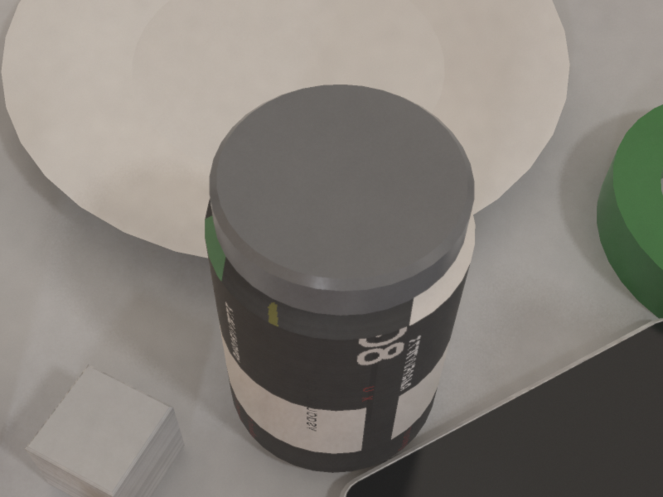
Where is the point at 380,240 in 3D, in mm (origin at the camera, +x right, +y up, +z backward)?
(12, 2, -209)

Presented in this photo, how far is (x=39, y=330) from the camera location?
0.325 meters

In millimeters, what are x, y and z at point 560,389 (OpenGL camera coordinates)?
(80, -49, -306)

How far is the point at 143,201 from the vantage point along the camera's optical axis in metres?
0.342

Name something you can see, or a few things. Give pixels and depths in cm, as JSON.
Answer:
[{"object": "jar", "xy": [338, 269], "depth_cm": 20.4}]

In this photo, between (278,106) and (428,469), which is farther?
(428,469)

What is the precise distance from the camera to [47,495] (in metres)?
0.290

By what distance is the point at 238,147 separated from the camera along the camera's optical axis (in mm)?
225

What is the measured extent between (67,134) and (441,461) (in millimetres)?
199

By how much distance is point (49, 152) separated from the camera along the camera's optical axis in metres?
0.351

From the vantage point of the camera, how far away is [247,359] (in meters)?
0.247

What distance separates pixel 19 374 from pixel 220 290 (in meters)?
0.122

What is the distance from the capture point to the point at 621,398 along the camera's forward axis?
30.5 centimetres

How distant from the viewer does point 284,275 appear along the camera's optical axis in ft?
0.672

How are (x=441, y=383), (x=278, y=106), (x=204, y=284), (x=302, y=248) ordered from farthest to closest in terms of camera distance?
(x=204, y=284), (x=441, y=383), (x=278, y=106), (x=302, y=248)

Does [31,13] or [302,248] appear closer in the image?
[302,248]

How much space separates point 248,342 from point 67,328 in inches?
4.59

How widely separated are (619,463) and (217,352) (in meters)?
0.144
